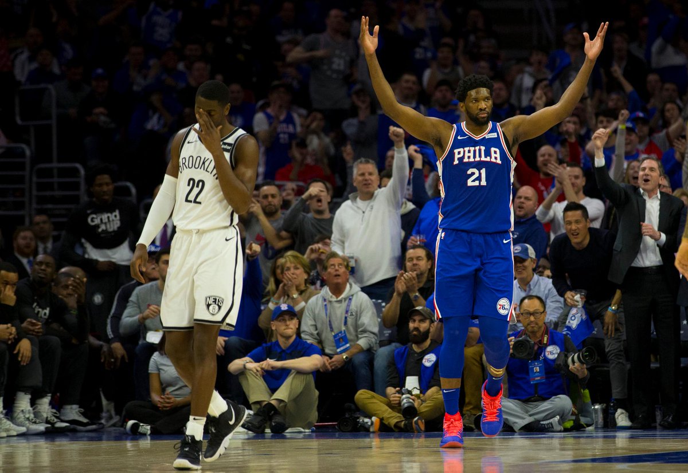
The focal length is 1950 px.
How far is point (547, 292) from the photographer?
65.6ft

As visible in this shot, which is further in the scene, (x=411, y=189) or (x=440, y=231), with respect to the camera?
(x=411, y=189)

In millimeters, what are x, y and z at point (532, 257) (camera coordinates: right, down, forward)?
(1925, 220, 19937)

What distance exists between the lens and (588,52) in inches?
543

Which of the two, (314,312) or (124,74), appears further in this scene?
(124,74)

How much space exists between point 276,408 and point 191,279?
24.7 feet

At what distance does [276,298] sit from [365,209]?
152 centimetres

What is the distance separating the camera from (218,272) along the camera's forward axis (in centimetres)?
1165

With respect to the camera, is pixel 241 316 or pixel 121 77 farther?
pixel 121 77

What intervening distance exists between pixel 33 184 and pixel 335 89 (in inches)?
191

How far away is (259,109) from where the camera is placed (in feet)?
92.8

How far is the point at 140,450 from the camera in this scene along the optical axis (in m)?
14.3

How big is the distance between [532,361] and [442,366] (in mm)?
4546

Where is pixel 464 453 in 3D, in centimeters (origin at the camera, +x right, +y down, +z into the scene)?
(76, 138, 1240)

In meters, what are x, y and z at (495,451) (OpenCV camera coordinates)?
(0.98, 1.39, 12.62)

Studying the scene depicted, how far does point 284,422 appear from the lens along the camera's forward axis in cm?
1877

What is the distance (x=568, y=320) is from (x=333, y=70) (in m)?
11.3

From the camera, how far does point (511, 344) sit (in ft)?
60.2

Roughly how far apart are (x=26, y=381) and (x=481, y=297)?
319 inches

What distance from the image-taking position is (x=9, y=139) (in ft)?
101

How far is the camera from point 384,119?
1033 inches

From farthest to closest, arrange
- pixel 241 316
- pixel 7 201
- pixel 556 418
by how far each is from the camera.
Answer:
pixel 7 201 → pixel 241 316 → pixel 556 418

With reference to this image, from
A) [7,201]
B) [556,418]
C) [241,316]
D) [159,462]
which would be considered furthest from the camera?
[7,201]
